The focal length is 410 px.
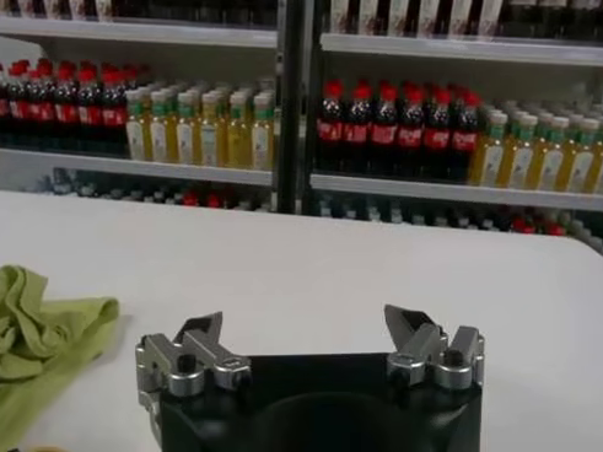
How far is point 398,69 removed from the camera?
130.2cm

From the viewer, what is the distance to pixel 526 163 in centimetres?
107.2

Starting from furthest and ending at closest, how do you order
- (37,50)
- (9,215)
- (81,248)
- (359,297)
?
(37,50), (9,215), (81,248), (359,297)

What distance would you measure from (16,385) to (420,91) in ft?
3.460

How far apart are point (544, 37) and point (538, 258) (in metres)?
0.728

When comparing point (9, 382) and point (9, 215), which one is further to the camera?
point (9, 215)

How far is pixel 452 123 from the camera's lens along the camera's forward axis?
3.515ft

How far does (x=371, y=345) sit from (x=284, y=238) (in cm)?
23.4

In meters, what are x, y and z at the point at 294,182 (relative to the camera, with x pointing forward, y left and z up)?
(1.051, 0.020, 0.112)

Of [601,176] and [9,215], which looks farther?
[601,176]

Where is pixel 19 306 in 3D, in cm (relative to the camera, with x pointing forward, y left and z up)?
(33.5, 23.7, -6.7)

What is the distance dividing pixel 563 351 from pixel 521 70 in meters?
1.171

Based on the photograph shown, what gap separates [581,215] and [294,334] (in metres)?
1.283

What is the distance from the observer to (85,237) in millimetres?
536

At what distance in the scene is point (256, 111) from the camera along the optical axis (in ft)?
3.640

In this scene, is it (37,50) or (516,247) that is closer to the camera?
(516,247)

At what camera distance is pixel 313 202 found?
1202 millimetres

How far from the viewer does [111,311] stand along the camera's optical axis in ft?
1.232

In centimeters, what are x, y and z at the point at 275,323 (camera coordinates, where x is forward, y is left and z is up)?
(39.5, 2.5, -9.5)

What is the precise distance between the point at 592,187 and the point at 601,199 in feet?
0.140

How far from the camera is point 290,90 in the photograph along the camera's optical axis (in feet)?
3.204

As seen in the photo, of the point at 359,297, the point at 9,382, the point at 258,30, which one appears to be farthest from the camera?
the point at 258,30

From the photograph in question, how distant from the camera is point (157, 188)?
1396 millimetres
